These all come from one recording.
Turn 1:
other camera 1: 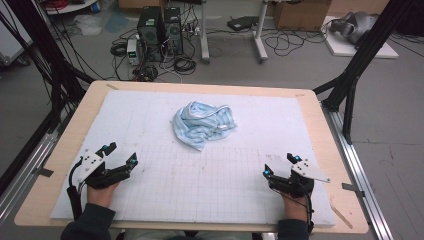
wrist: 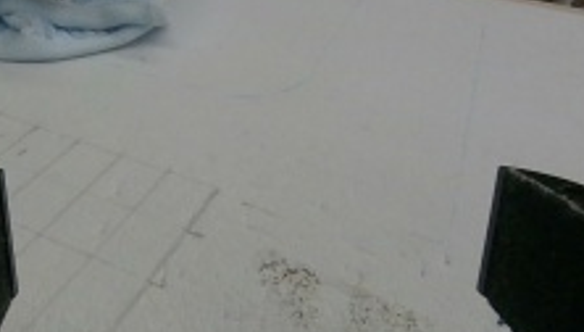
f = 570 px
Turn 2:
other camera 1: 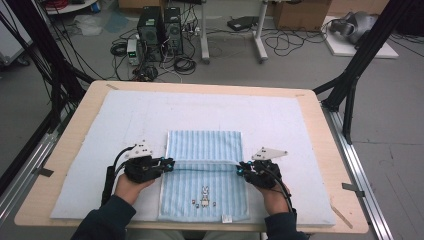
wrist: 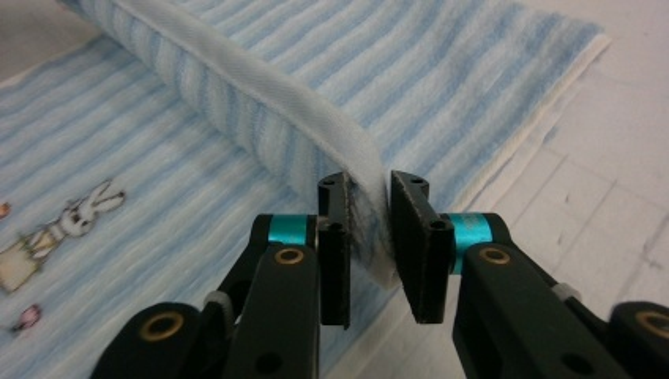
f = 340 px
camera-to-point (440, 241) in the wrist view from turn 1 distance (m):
0.19
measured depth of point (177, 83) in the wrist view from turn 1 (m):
0.25
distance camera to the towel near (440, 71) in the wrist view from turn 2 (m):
0.18
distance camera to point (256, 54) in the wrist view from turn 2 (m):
0.20
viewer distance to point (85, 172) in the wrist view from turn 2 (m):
0.16
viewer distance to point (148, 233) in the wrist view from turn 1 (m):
0.17
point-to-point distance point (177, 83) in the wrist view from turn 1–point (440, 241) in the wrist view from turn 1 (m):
0.13
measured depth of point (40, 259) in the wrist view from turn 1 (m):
0.16
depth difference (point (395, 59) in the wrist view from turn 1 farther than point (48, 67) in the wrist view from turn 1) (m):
0.05
